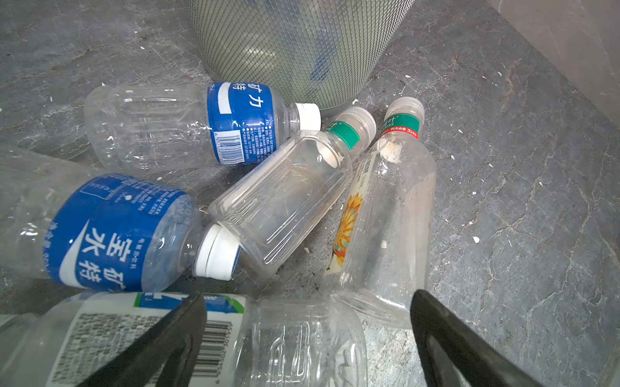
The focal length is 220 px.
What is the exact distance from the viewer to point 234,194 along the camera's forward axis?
0.141 m

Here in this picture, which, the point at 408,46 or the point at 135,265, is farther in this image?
the point at 408,46

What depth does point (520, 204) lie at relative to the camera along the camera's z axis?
0.272 metres

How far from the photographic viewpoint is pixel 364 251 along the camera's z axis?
0.141 m

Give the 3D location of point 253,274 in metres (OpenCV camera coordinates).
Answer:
(-0.045, 0.069, 0.175)

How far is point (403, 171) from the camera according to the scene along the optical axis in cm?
17.8

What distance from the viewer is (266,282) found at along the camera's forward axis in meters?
0.174

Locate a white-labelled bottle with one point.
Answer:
(134, 331)

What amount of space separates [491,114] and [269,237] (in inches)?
15.28

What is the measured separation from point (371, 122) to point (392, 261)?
0.403 feet

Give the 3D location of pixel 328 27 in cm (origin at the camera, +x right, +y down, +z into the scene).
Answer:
(1.4, -10.6, 15.7)

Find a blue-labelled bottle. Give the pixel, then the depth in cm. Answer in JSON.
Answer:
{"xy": [187, 127], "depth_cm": 15.0}

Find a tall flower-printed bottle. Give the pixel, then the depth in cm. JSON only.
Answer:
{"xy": [386, 218], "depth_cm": 15.3}

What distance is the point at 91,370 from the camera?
8.9 centimetres

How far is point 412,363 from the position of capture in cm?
17.5

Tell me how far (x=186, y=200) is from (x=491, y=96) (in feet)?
1.494

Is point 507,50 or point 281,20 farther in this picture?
point 507,50

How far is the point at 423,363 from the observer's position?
8.5cm

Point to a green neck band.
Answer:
(344, 133)

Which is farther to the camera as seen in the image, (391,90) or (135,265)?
(391,90)

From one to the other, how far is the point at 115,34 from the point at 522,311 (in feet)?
1.642
